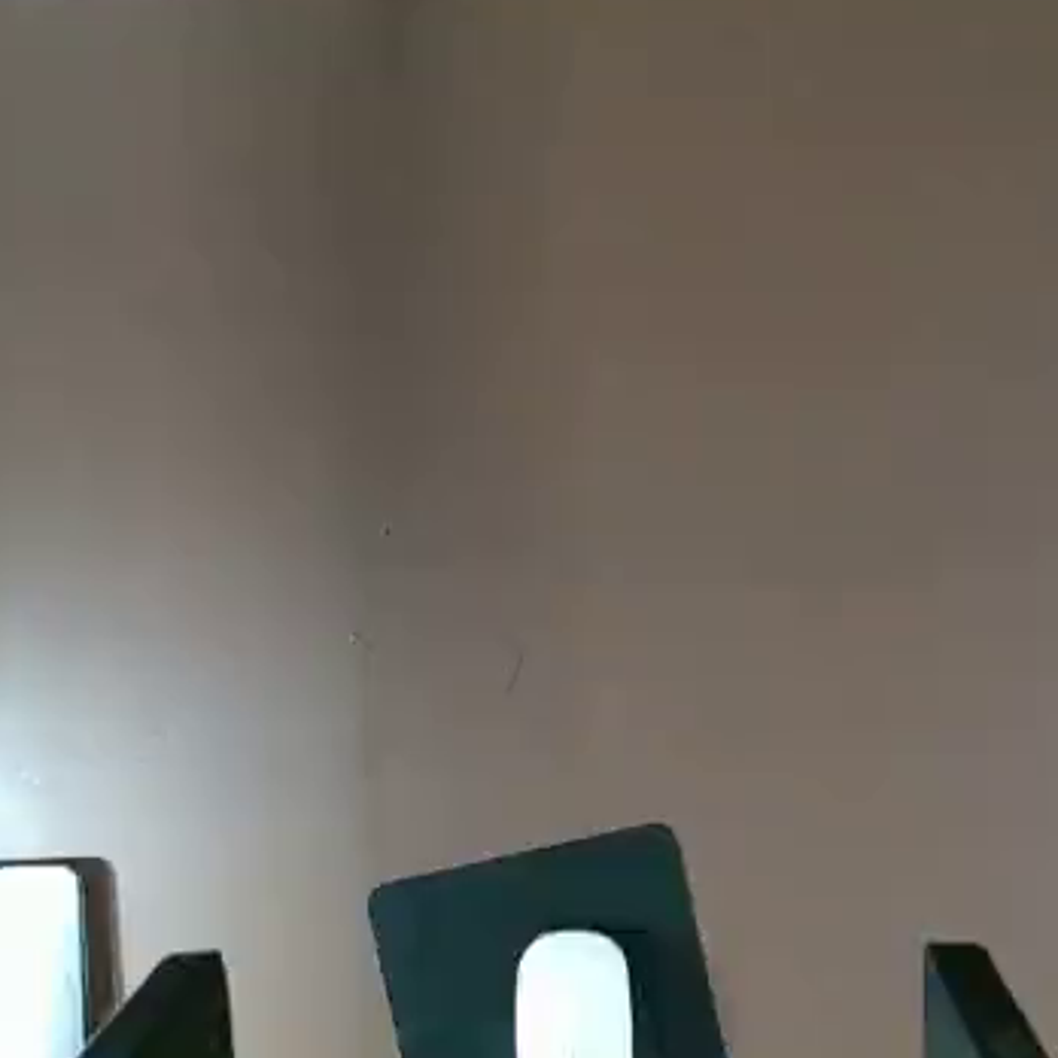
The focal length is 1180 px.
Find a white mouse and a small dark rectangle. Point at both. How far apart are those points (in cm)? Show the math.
White mouse: at (570, 998), depth ~ 58.3 cm
Small dark rectangle: at (454, 928), depth ~ 61.1 cm
Difference across the image ~ 6.7 cm
Depth difference = 61.1 - 58.3 = 2.8 cm
Distance = sqrt(difference across the image**2 + depth difference**2) = sqrt(6.7**2 + 2.8**2) = 7.3 cm
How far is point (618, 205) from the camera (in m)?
0.615
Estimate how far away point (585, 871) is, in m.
0.609
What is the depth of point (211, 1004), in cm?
13.3
